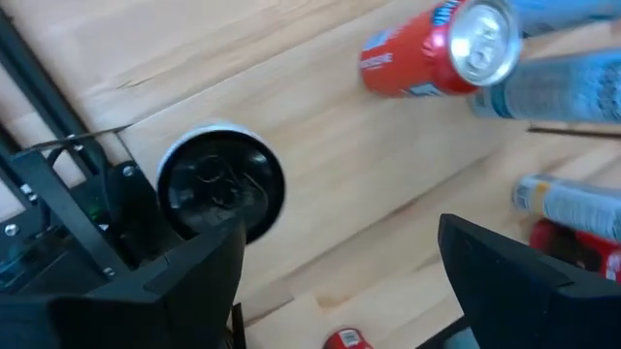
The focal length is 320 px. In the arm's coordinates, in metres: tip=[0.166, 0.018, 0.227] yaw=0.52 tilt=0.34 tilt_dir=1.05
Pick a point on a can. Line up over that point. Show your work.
Can: at (447, 53)
Where the gripper would land: (258, 157)
Error right in the image ≈ 0.101 m
Error up in the image ≈ 0.079 m
Image right, in the arm's axes = (cos(yaw), sin(yaw)) = (cos(0.52), sin(0.52)) = (0.868, 0.497)
Image up, in the arm's axes = (-sin(yaw), cos(yaw)) = (-0.497, 0.868)
Move = error right · image right + error up · image up = 0.101 · (0.868, 0.497) + 0.079 · (-0.497, 0.868) = (0.048, 0.119) m
Target = tip + move = (0.166, 0.018) + (0.048, 0.119) = (0.214, 0.137) m
Length of the move = √(0.048² + 0.119²) = 0.128 m
Already lined up (within 0.02 m)? 0.128 ≥ 0.02, so no
